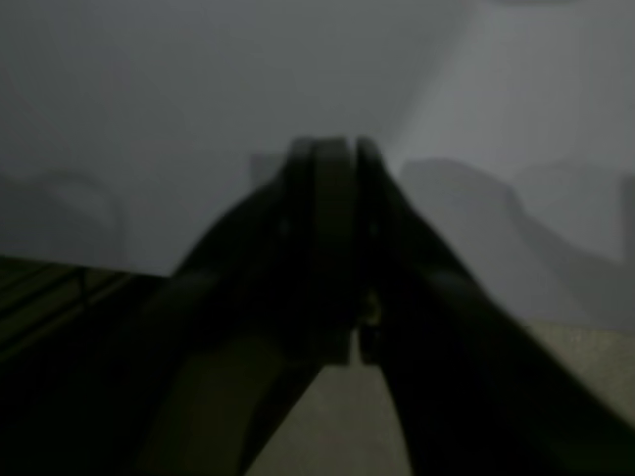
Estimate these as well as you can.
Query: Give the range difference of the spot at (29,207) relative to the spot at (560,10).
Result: 10.2 cm
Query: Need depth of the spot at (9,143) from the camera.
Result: 23.3 cm
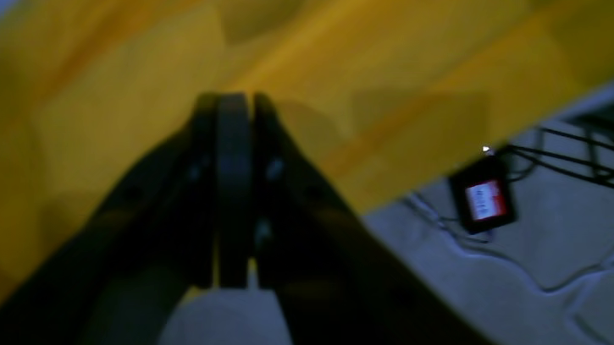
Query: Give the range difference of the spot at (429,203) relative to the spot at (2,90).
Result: 76.4 cm
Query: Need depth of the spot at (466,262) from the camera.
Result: 97.3 cm
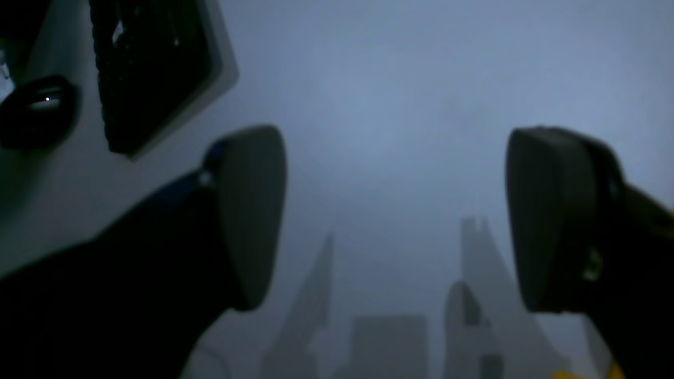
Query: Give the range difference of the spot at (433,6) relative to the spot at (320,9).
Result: -6.3 cm
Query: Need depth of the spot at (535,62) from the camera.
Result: 20.1 cm
